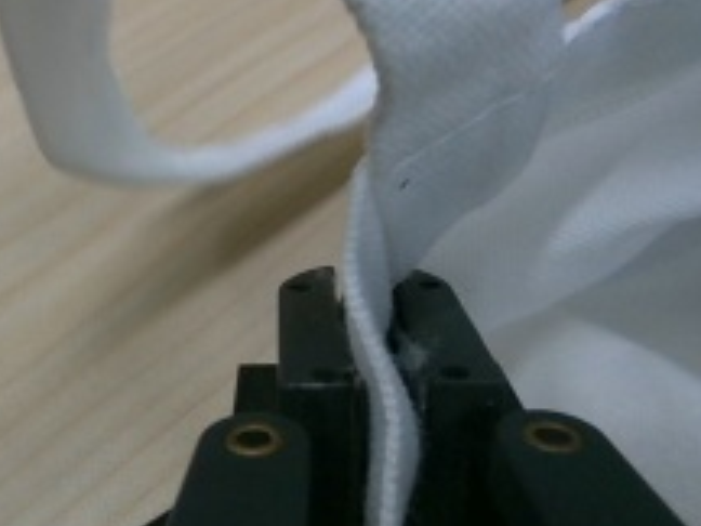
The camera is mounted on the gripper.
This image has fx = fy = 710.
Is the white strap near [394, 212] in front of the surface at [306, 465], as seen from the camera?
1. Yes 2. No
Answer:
2
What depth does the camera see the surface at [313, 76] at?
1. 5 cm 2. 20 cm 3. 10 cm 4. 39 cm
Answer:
2
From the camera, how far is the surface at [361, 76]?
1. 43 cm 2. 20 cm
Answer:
2
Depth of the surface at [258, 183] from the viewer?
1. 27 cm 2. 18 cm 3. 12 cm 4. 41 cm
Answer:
2
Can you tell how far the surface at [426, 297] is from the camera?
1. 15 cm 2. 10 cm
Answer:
2
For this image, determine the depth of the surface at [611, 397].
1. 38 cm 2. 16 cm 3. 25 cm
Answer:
2
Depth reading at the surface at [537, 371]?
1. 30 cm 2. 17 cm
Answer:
2
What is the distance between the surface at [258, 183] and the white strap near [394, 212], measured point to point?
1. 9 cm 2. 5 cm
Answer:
1
